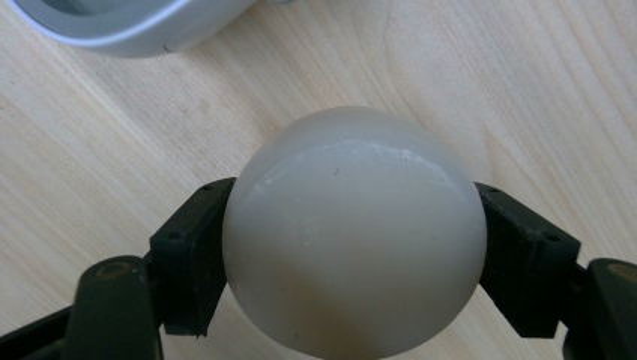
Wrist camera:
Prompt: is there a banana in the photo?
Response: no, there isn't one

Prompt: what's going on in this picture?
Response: a black two-fingered gripper is around a smooth, rounded, off-white object above a pale wooden surface, with part of a grey object at the top left.

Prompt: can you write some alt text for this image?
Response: a rounded off-white object between black gripper fingers over light wood.

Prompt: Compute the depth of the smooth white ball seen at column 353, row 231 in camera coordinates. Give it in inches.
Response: Roughly 2.8 in

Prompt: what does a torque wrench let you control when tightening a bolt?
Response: how much turning force is applied

